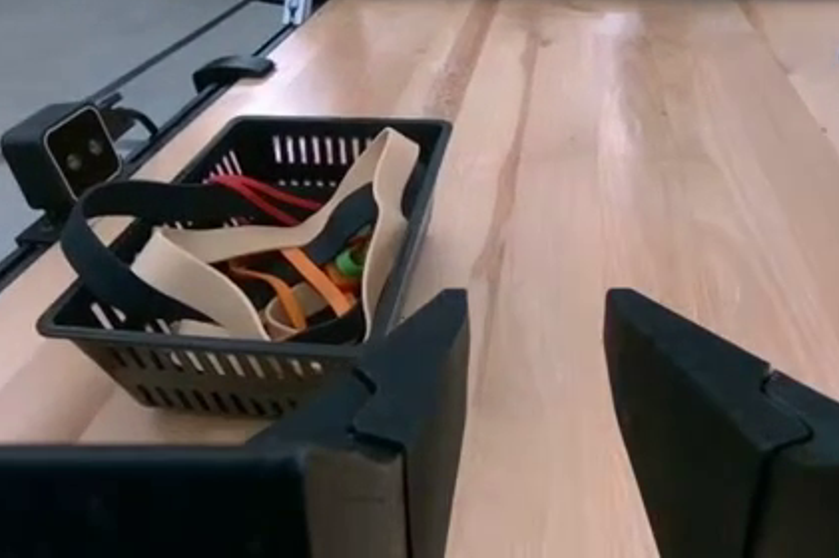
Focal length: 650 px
How should I move, left or right, to get my gripper in line with the small black slotted plastic bin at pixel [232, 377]?
1) right 2) left
2)

How far is the small black slotted plastic bin beyond where the jaws currently end, along the gripper axis?
1) 13.0 cm 2) 8.3 cm
2)

